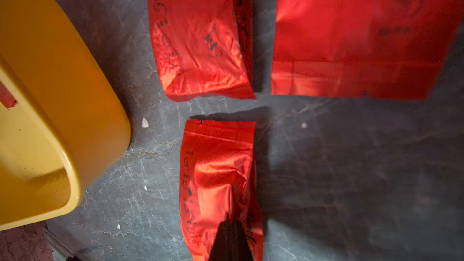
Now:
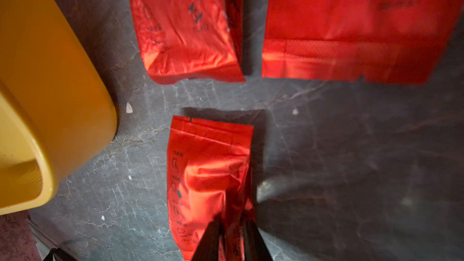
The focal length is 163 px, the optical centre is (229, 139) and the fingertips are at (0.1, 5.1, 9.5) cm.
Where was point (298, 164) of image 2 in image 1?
[308, 174]
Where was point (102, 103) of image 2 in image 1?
[118, 116]
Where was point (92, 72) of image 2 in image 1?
[109, 90]
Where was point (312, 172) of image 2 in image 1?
[322, 181]
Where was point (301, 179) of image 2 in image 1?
[312, 188]
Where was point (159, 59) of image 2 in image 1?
[176, 81]
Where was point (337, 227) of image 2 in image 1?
[349, 234]
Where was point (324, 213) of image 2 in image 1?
[336, 221]
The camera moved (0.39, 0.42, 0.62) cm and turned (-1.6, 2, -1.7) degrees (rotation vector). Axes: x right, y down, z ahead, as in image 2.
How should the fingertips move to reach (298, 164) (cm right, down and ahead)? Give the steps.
Match in image 1: (308, 174)
Lens distortion: small
Corrected for the turn = (308, 174) rotated by (1.6, -2, 1.7) degrees = (300, 171)
Parallax in y = 171 - 164 = 7 px, too small to triangulate
Depth: about 8.0 cm
Right of the camera = (x - centre x) * depth / focal length = (298 - 229) * 8.0 / 163 = 3.4 cm
Down from the camera = (y - centre y) * depth / focal length = (164 - 139) * 8.0 / 163 = 1.2 cm
From the fingertips = (right, down, depth) - fingertips = (3.4, 1.2, 8.0) - (0.1, 5.1, 9.5) = (3.3, -3.9, -1.5) cm
Is that point where the fingertips would close? no
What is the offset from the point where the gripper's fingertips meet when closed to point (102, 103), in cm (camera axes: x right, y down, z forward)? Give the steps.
Match in image 1: (118, 116)
Lens distortion: small
Corrected for the turn = (118, 116) rotated by (1.6, -2, 1.7) degrees = (110, 107)
Parallax in x = 110 - 102 = 8 px, too small to triangulate
Depth: about 12.0 cm
Right of the camera: about -9.4 cm
Down from the camera: about -2.5 cm
From the fingertips = (right, down, depth) - fingertips = (-9.4, -2.5, 12.0) - (0.1, 5.1, 9.5) = (-9.5, -7.6, 2.5) cm
Is that point where the fingertips would close? no
